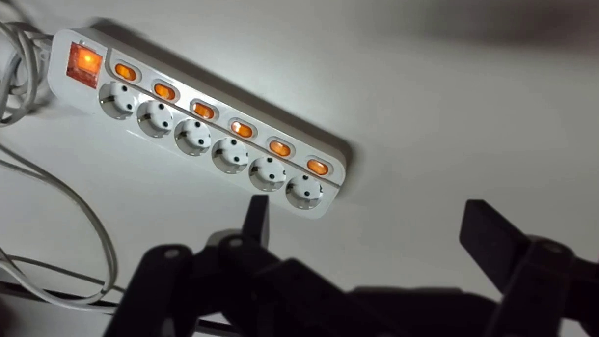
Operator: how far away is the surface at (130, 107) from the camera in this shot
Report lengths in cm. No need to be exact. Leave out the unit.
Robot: 38
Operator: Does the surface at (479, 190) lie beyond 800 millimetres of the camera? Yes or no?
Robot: no
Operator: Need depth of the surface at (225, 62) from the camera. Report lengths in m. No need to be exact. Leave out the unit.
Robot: 0.37
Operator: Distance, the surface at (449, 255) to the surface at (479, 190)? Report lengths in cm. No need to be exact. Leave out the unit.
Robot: 9
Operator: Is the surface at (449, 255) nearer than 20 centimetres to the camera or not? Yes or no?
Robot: no
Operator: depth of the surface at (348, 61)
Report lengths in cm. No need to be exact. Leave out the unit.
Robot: 35
